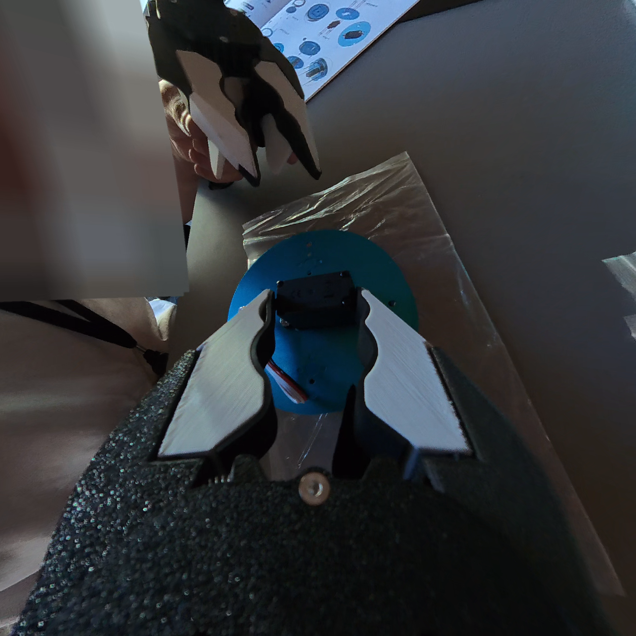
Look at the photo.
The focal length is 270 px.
Measure how far the point at 38,372 and the point at 252,49 are from each other. In cm, please. Return JSON.
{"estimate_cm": 29.2}
Distance of the point at 132,395 from camera < 35 cm? Return JSON.
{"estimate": true}
What depth does the camera see the point at 38,372 at, in cm? Return JSON.
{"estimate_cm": 20.4}
In this picture, how far from the camera is the point at 7,343, in cm? Return JSON.
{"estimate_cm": 19.5}
